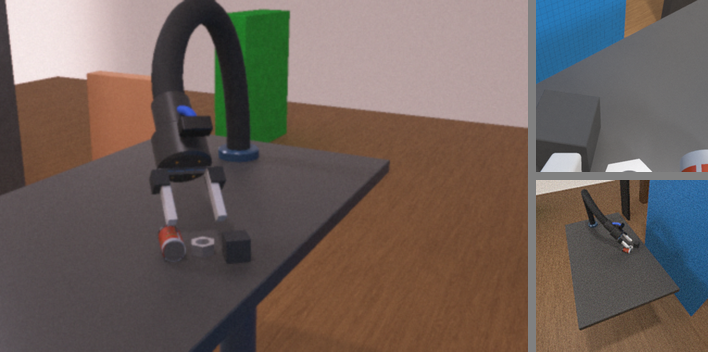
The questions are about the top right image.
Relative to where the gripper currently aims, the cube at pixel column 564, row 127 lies 4 cm to the left and 1 cm up.
